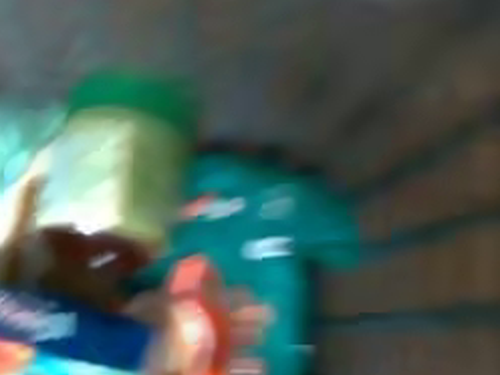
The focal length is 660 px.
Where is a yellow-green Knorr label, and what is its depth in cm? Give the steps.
Location: (119, 152)
Edges: (51, 160), (180, 187)
Span in the image = sqrt((180 - 51)**2 + (187 - 160)**2) = 132 px
Physical span ~ 6.3 cm
Depth = focal length * physical span / span in the image = 660 * 6.3 / 132 = 31.5 cm
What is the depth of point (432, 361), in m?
0.26
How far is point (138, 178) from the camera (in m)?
0.31
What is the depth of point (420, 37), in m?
0.25
